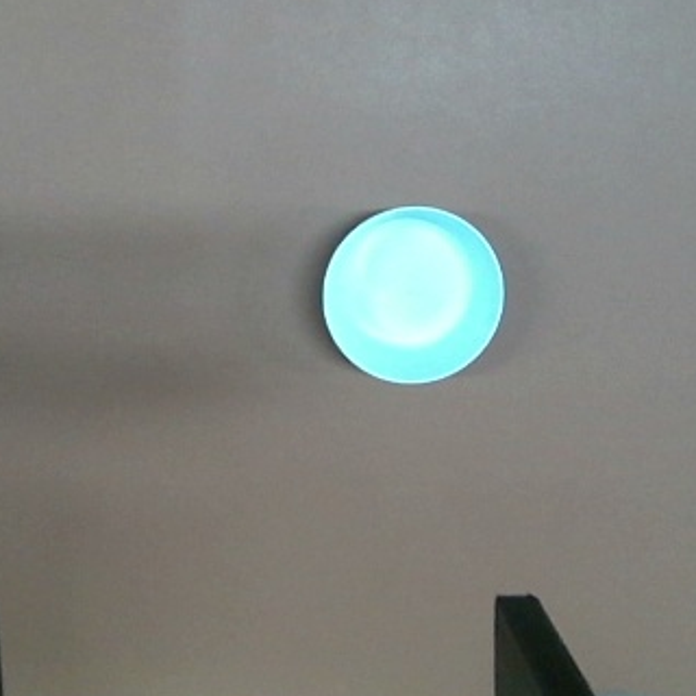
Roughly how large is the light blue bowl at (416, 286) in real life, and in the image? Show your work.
Physical size ≈ 12.0 cm
Edges: (325, 295), (503, 295)
Size in the image = 503 − 325 = 178 px
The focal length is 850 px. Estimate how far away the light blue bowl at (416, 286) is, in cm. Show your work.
Distance = focal length × physical size / size in the image = 850 × 12.0 / 178 = 57.3 cm
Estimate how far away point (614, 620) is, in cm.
64.5
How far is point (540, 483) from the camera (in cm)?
62.2
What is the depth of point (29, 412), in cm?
61.7
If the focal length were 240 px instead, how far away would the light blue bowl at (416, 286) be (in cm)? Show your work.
Distance = focal length × physical size / size in the image = 240 × 12.0 / 178 = 16.2 cm
